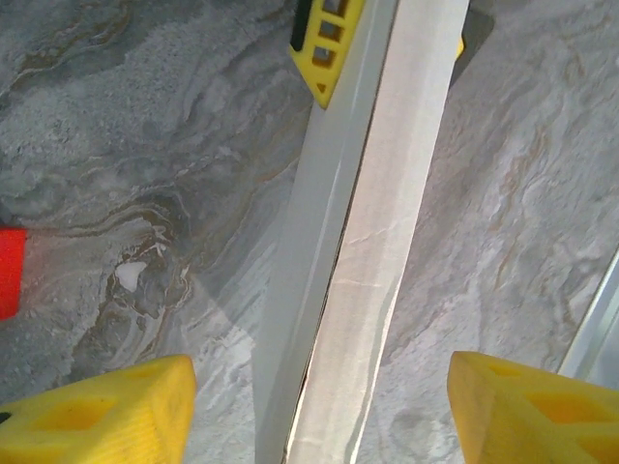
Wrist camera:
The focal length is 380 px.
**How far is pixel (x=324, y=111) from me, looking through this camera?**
about 7.2 inches

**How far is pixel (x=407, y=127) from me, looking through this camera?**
about 4.5 inches

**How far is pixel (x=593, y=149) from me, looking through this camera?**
about 9.9 inches

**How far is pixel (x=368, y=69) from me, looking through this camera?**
about 4.7 inches

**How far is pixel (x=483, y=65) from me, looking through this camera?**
about 9.8 inches

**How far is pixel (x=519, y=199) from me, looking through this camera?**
about 10.0 inches

